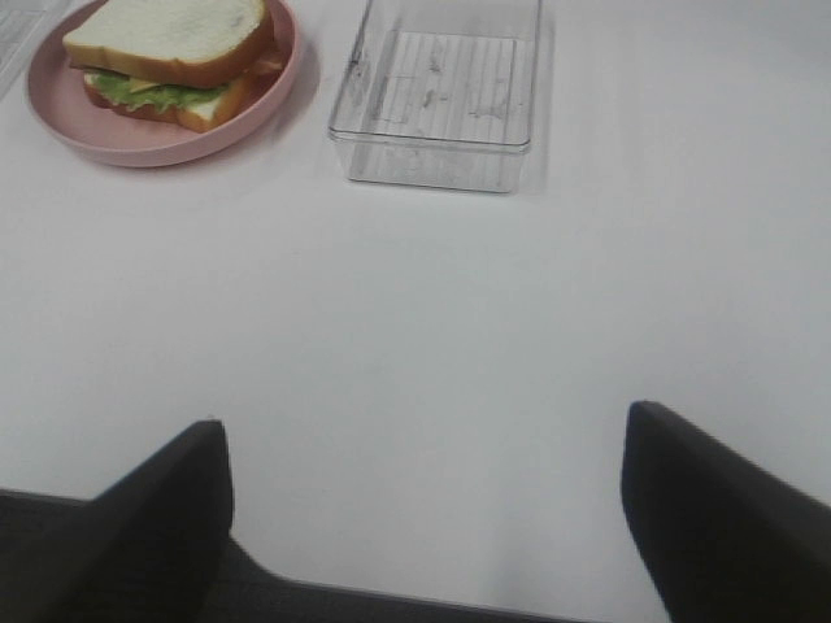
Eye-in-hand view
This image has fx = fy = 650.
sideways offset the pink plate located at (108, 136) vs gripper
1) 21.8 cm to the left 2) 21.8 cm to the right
1
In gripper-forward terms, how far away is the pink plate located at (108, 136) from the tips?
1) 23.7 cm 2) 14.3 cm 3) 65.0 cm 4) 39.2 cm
4
